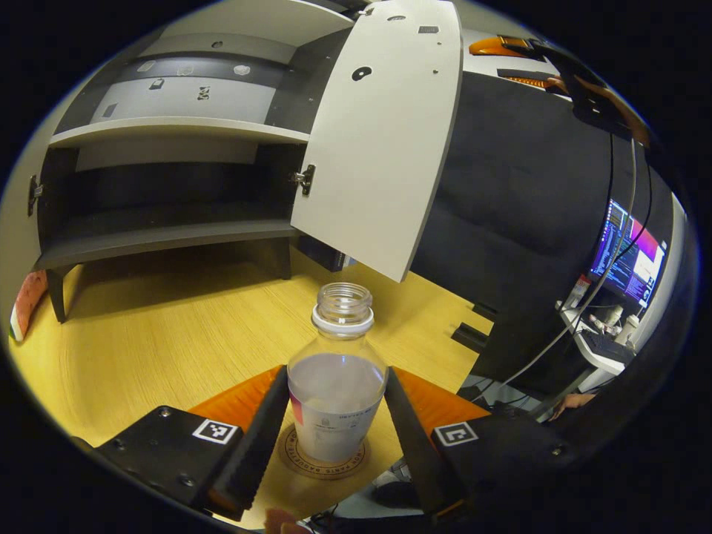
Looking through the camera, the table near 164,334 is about 259 mm away.
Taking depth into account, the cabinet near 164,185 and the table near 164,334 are 357 mm apart.
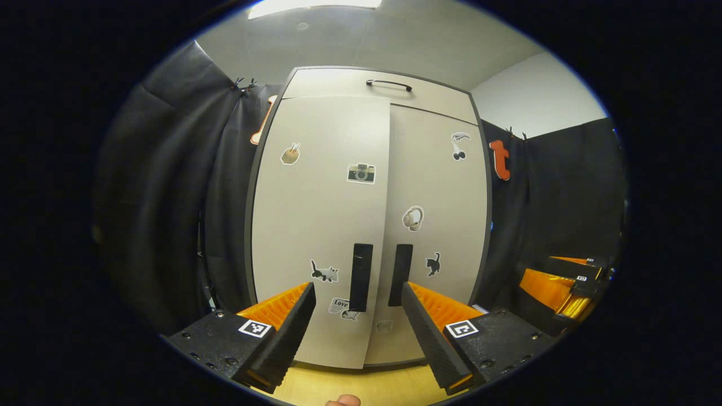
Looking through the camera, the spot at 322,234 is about 271 mm away.
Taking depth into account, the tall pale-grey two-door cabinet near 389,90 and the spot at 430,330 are 486 mm apart.
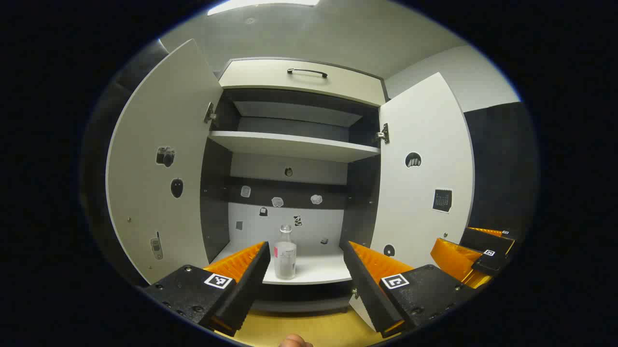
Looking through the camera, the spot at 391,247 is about 274 mm away.
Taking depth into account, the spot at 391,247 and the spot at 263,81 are 578 mm apart.
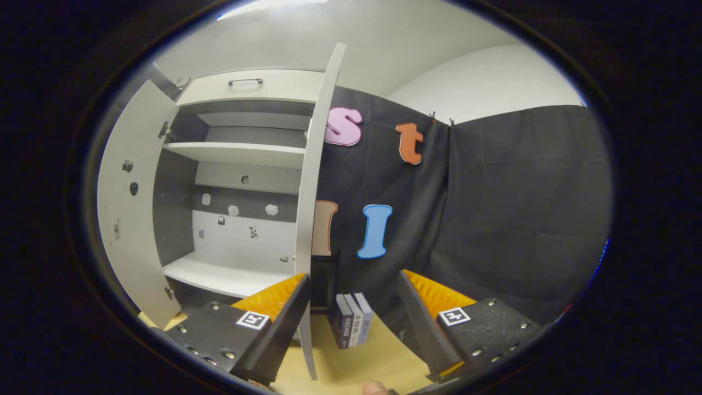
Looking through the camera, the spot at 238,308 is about 68 mm away.
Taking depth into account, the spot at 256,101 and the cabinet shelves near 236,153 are 187 mm apart.
